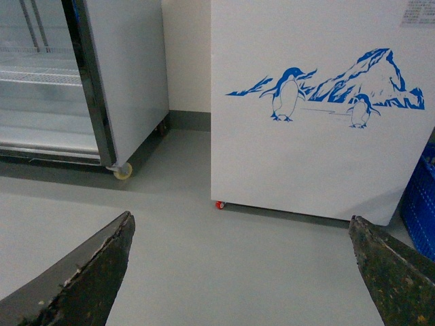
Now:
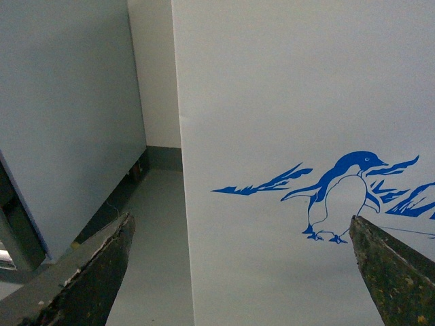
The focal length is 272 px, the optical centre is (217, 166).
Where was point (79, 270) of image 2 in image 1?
on the gripper
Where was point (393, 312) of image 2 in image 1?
on the gripper
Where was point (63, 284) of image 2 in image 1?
on the gripper
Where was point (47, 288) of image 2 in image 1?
on the gripper
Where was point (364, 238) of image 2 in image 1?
on the gripper
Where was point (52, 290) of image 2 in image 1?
on the gripper
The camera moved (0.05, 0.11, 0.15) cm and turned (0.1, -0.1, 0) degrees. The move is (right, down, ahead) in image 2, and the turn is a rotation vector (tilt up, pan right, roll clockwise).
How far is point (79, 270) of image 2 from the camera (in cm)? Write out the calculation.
In image 1: it moves with the camera, so can't triangulate
Estimated depth ≈ 6.8 cm
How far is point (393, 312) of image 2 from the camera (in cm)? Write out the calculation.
In image 1: it moves with the camera, so can't triangulate
Estimated depth ≈ 7.9 cm
